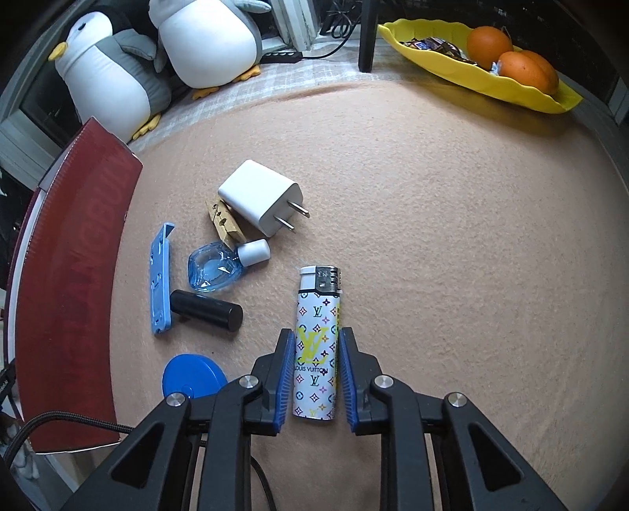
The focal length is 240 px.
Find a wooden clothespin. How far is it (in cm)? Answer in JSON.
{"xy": [228, 229], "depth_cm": 13.1}
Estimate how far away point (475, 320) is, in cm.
11.6
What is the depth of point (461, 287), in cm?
12.3
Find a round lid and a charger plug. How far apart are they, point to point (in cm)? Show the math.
Round lid: at (252, 252), depth ≈ 13.5 cm
Charger plug: at (260, 194), depth ≈ 13.5 cm
Gap in the image plane ≈ 3.5 cm
Depth gap = 13.5 - 13.5 = 0.0 cm
Straight-line distance = √(gap in the image plane² + depth gap²) = √(3.5² + 0.0²) = 3.5 cm
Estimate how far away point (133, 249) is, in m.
0.170
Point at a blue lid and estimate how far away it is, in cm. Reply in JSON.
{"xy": [193, 375], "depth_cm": 11.7}
